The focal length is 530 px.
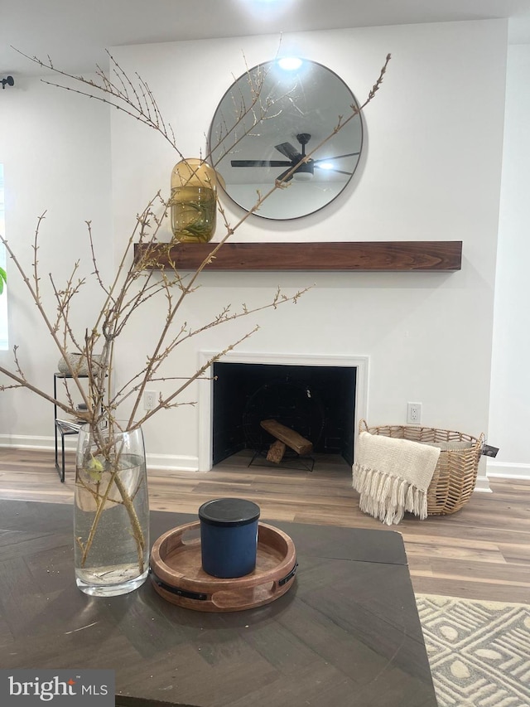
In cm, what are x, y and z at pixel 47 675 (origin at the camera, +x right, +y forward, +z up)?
(-29, 70, -42)

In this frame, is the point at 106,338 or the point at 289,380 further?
the point at 289,380

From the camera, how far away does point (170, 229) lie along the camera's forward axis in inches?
114

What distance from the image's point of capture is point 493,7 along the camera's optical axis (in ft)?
8.09

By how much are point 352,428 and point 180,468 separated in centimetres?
101

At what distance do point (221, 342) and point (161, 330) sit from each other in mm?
364

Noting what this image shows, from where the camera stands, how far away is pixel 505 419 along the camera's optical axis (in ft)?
9.87

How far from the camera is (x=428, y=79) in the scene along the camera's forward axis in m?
2.64

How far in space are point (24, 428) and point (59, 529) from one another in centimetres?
269

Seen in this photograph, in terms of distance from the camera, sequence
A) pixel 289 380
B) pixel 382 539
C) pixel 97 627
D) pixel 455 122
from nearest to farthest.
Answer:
pixel 97 627
pixel 382 539
pixel 455 122
pixel 289 380

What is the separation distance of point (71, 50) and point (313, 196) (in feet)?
5.30

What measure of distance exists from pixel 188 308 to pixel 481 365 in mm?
1577

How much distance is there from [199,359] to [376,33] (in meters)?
1.90

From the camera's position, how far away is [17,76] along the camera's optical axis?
3.34 m

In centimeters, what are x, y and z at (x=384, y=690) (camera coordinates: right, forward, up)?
(15, 68, -43)

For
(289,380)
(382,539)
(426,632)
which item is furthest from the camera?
(289,380)

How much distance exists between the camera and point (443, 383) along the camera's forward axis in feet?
9.02

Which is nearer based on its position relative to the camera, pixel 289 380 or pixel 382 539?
pixel 382 539

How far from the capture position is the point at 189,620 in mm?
821

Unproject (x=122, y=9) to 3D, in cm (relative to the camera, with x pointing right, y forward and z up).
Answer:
(-68, 252, 163)

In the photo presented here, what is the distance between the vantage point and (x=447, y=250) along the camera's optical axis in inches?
102

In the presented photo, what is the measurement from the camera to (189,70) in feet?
9.30

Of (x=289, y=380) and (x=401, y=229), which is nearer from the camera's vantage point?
(x=401, y=229)
